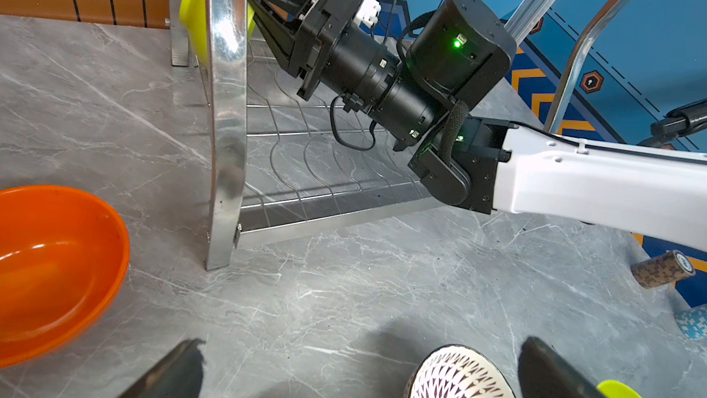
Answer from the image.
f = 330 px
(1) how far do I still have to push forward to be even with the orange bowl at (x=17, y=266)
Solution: ~11.3cm.
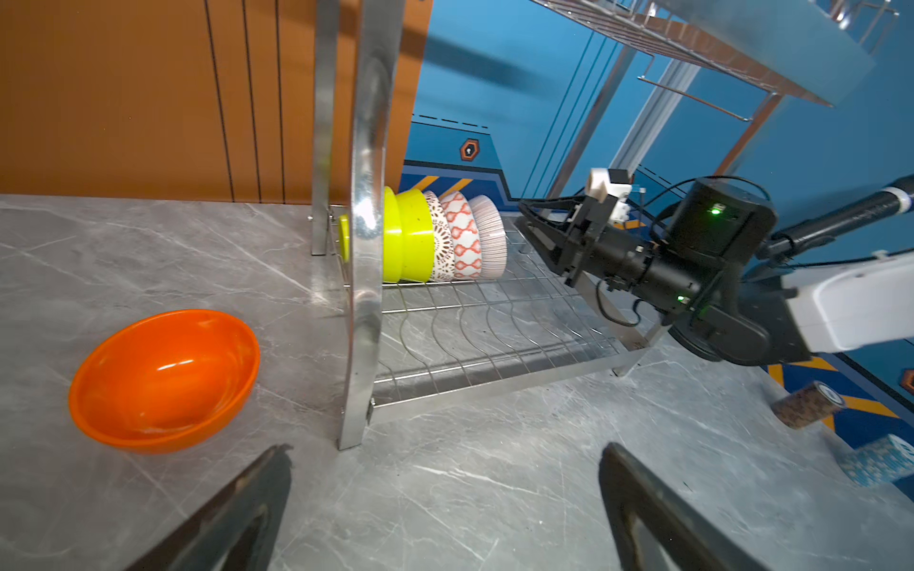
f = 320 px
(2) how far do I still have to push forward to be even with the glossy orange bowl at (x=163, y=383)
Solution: ~13.6cm.
